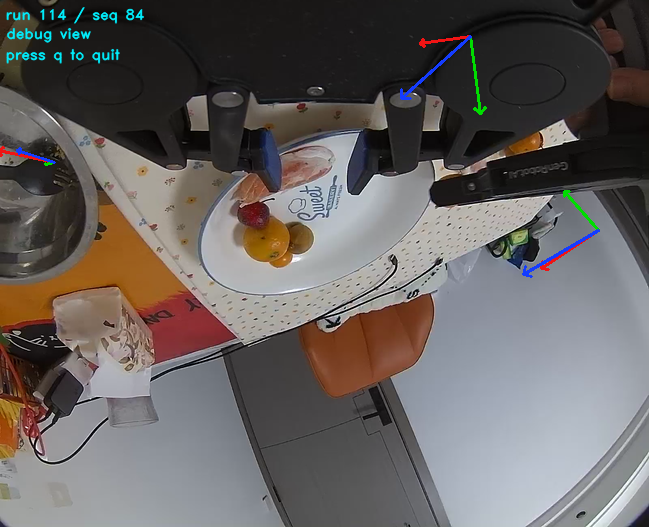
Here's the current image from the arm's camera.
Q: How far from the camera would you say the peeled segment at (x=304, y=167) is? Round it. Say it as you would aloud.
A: nineteen centimetres
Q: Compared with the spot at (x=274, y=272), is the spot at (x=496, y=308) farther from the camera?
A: yes
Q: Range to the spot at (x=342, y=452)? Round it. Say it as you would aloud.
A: one hundred forty-four centimetres
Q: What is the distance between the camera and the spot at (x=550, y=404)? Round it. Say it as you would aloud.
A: one hundred thirty-six centimetres
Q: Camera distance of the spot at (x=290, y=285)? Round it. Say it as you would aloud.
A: thirty-two centimetres
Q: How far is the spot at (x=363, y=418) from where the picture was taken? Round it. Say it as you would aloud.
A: one hundred fifty-two centimetres
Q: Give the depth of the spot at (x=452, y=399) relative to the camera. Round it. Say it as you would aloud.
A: one hundred fifty-one centimetres
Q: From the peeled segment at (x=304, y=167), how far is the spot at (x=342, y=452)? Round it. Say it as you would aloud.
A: one hundred sixty-nine centimetres
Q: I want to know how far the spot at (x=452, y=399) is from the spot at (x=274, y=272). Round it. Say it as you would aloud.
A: one hundred sixty-eight centimetres
